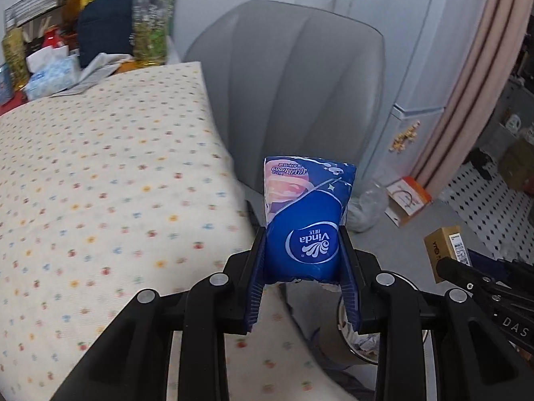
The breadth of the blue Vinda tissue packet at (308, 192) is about 3.5 centimeters.
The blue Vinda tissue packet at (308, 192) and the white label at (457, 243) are 15.7 centimeters apart.
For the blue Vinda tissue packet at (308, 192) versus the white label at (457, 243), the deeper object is the white label.
